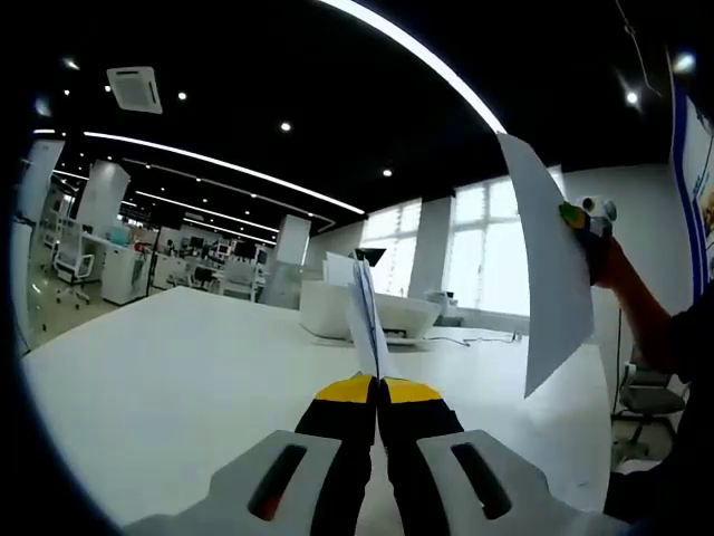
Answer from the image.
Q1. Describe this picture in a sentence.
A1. A gripper with yellow-tipped fingers holds some papers over a white table in a large office, while a person's arm on the right holds up a white sheet.

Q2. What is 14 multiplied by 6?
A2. 14 multiplied by 6 is 84.

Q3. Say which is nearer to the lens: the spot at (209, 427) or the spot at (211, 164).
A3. spot at (209, 427)

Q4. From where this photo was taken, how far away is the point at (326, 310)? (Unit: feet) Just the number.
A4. 1.9

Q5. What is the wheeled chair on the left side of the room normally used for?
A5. It is used for sitting at a desk while working.

